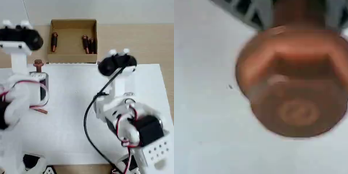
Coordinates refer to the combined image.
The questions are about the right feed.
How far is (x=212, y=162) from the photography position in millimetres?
305

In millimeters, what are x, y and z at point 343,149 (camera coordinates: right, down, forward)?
(96, 74, 327)

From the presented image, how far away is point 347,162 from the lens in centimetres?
32.4

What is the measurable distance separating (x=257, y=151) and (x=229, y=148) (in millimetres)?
33

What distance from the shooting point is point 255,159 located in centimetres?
31.2

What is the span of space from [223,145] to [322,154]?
0.117 metres

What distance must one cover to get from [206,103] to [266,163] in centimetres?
10.1

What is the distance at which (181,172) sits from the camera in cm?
29.8

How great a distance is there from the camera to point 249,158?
31.1 cm

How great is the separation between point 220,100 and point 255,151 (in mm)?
74

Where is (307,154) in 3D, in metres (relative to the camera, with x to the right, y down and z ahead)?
(0.054, 0.079, 0.321)

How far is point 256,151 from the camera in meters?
0.314

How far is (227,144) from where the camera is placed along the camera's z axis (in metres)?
0.312

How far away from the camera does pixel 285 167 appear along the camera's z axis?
314 millimetres
